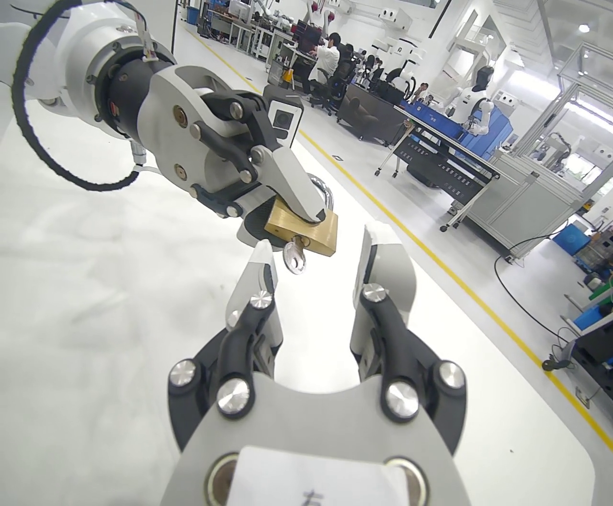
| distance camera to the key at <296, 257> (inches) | 5.0 |
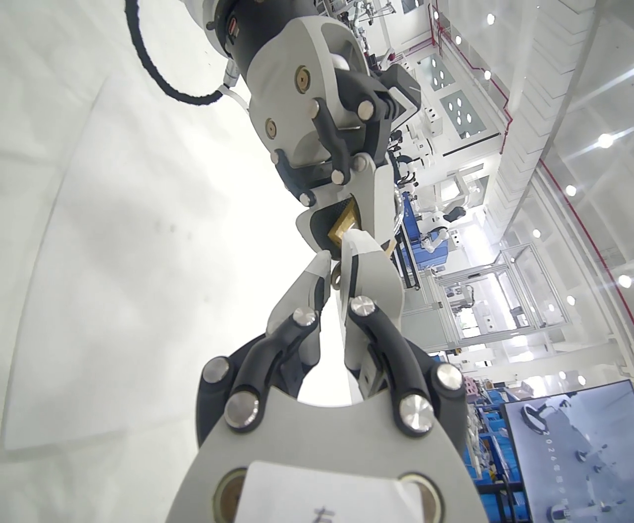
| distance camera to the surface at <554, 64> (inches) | 112.0 |
